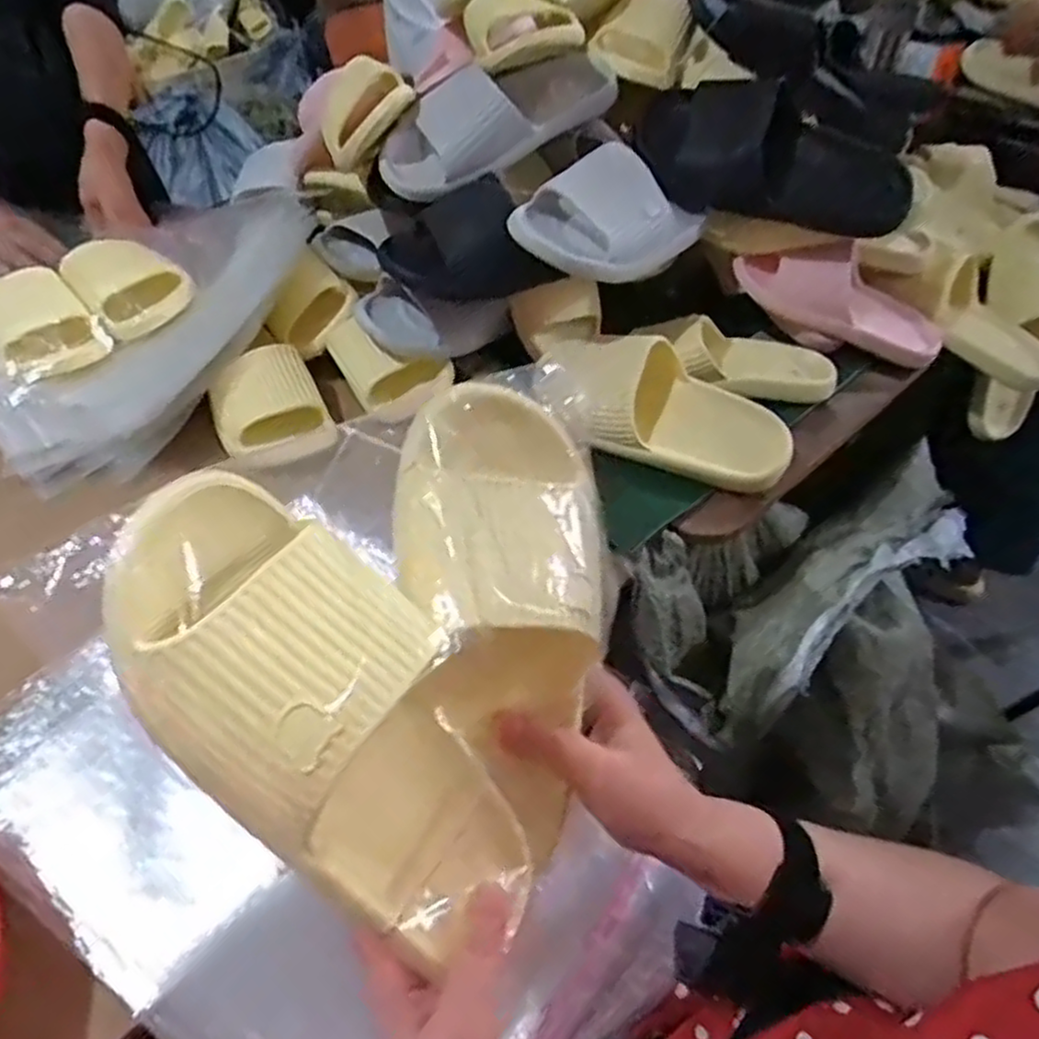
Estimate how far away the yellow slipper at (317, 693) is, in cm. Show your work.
Edges: (132, 514), (530, 884)
Physical span parallel to the image plane ≈ 22.9 cm
Apparent span = √((530 − 132)² + (884 − 514)²) = 543 px
Focal length ≈ 730 px
Distance = focal length × physical span ÷ apparent span = 730 × 22.9 ÷ 543 = 30.8 cm
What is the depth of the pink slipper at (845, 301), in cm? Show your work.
Edges: (733, 262), (941, 347)
Physical span parallel to the image plane ≈ 25.2 cm
Apparent span = √((941 − 733)² + (347 − 262)²) = 225 px
Distance = focal length × physical span ÷ apparent span = 730 × 25.2 ÷ 225 = 81.8 cm
